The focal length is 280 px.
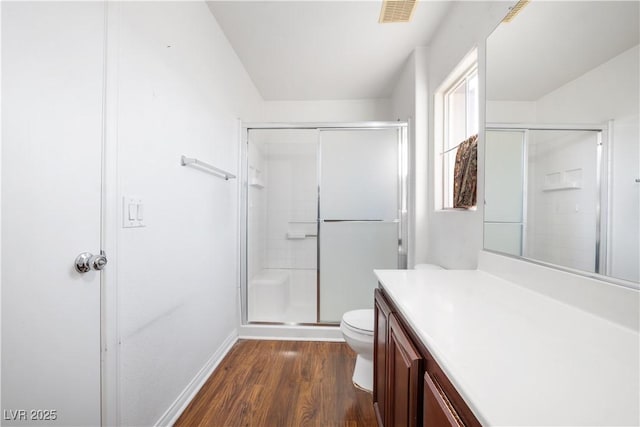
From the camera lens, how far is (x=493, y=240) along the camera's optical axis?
1386mm

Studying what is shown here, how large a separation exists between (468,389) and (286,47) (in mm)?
2551

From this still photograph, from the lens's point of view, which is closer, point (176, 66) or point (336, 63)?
point (176, 66)

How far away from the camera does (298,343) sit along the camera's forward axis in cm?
241

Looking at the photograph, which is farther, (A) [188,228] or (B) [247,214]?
(B) [247,214]

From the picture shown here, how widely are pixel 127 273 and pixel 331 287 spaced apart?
5.73ft

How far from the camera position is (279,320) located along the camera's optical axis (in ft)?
8.56

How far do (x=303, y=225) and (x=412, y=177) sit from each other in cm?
127

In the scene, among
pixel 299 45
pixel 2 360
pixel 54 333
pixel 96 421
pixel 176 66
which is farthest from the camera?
pixel 299 45

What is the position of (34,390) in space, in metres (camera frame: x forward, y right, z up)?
(0.80, -0.83, -0.51)

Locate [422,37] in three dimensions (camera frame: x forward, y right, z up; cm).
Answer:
(213, 79, 136)

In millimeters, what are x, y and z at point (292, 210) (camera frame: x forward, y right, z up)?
(2875, -287, 31)

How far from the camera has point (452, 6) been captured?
5.87ft

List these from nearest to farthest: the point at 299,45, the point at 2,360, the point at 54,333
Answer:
the point at 2,360, the point at 54,333, the point at 299,45

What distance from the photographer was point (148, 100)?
127cm

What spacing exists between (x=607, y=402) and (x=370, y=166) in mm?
2210

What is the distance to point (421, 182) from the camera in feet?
7.41

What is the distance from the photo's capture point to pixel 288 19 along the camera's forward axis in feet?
6.43

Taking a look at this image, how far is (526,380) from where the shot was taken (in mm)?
503

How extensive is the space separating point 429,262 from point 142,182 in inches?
79.9

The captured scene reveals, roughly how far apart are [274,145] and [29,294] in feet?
8.17

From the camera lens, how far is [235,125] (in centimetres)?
240

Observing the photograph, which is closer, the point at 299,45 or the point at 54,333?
the point at 54,333
